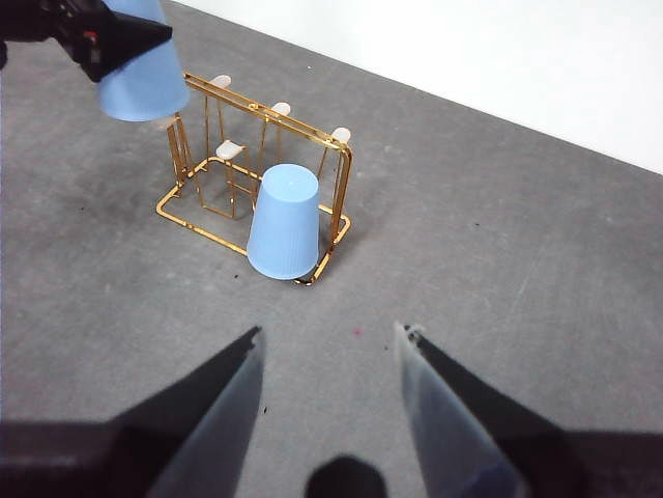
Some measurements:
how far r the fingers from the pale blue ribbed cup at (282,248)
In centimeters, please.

35.5 centimeters

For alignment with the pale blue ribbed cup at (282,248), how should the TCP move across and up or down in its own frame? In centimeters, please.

5.9 centimeters left, 10.3 centimeters down

